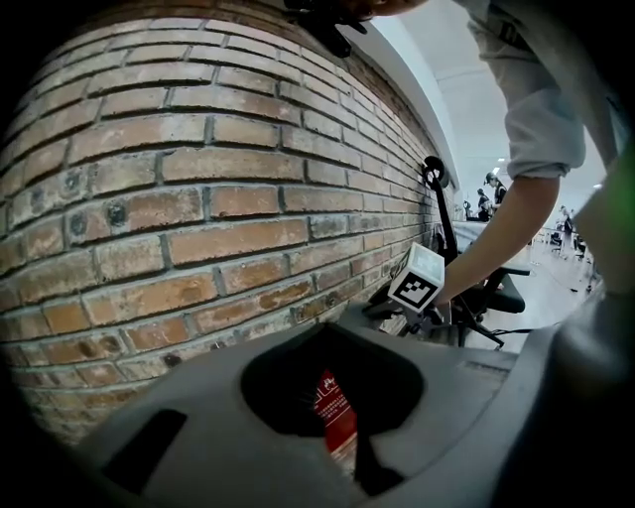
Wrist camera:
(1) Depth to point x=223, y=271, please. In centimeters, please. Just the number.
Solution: 20.8
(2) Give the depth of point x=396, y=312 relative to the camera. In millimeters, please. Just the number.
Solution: 254
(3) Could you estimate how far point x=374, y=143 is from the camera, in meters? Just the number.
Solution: 0.404
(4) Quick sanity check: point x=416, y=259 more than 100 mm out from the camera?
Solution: yep
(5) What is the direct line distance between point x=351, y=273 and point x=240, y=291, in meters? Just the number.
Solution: 0.285
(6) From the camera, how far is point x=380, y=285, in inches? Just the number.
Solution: 20.9
